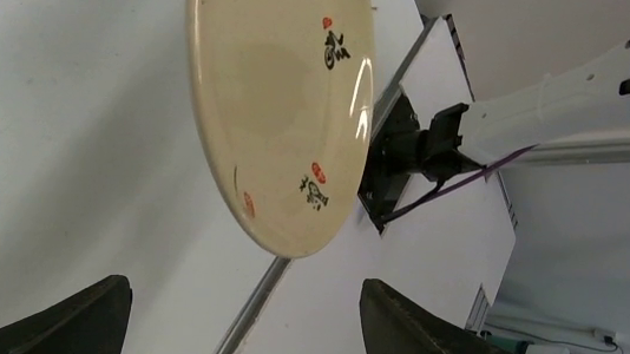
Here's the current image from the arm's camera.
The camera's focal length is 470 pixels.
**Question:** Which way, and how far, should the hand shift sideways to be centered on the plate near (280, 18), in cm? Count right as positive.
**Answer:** 1.4

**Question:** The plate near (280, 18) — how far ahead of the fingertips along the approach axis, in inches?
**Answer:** 4.6

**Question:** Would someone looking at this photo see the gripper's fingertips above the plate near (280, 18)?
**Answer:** no

